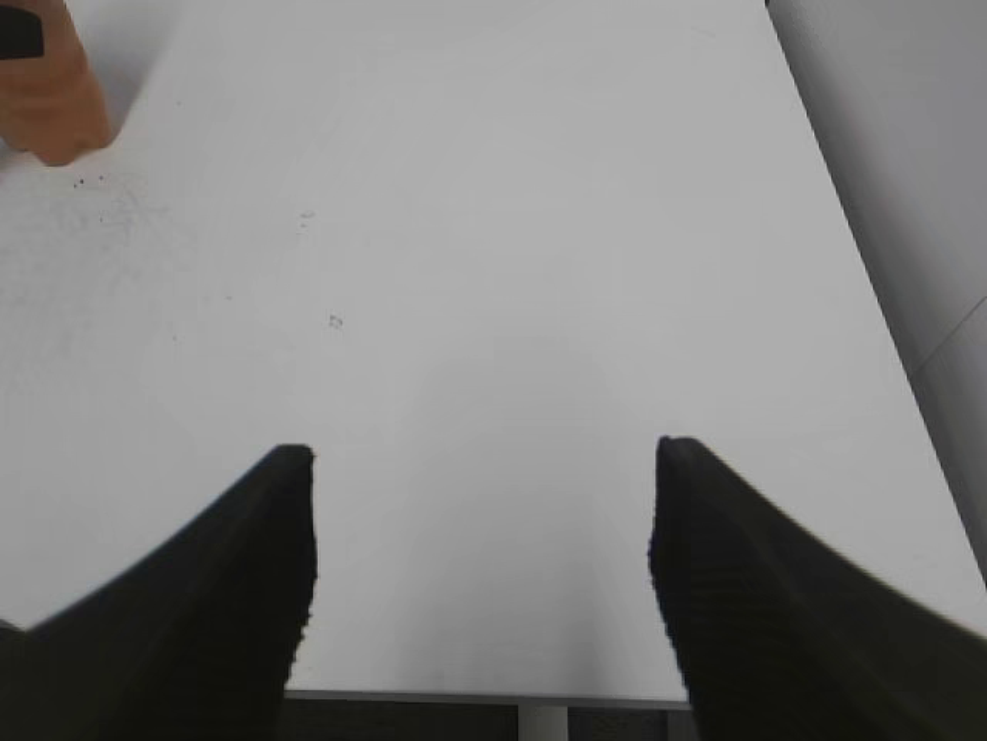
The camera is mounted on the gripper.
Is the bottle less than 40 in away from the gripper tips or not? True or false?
true
